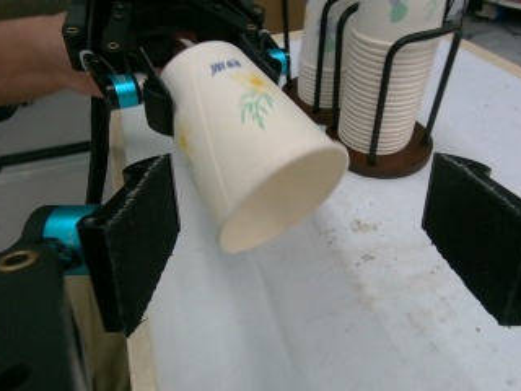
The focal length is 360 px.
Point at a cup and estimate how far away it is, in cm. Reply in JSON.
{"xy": [267, 165], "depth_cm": 12.8}
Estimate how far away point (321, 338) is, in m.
0.225
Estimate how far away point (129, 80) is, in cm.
16.3
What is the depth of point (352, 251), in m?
0.273
